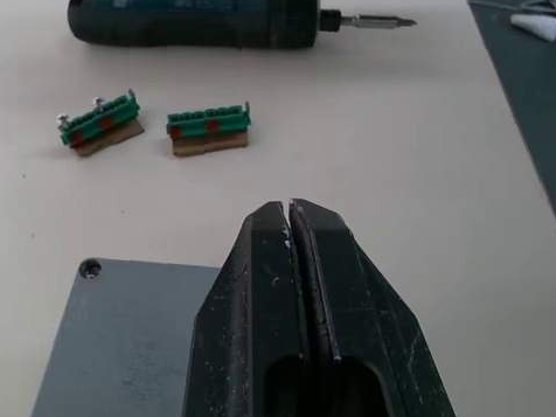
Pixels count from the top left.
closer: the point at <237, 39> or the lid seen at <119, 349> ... the lid seen at <119, 349>
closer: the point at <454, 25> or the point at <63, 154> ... the point at <63, 154>
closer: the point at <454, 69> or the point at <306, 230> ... the point at <306, 230>
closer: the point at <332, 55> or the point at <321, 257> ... the point at <321, 257>
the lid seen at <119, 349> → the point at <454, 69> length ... 27.9 cm
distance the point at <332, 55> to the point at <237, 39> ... 6.9 cm
